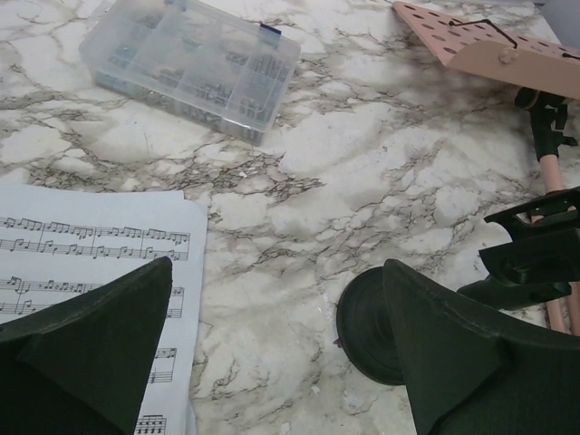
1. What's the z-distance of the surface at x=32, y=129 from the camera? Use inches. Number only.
13.5
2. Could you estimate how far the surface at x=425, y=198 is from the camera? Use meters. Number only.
0.429
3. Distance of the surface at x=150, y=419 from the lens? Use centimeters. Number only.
26.9
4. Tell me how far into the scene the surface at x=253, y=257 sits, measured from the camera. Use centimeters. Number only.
34.7
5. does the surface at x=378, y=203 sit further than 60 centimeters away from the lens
No.
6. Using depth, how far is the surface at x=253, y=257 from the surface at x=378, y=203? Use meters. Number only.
0.160
